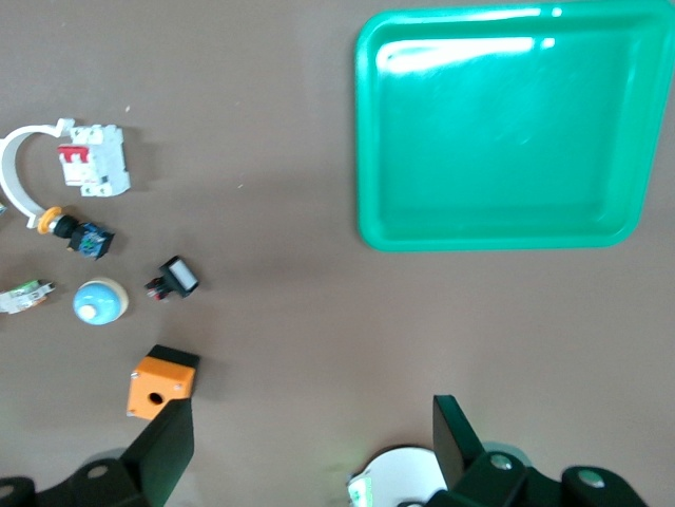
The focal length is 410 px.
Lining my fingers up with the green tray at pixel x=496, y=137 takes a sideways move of 20 cm right.
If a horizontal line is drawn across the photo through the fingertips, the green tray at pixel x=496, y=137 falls above it.
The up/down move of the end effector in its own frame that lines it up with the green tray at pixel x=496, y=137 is 16 cm up.
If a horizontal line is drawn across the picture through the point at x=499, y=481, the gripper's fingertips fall above it.
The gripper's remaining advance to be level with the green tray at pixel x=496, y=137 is 33 cm.
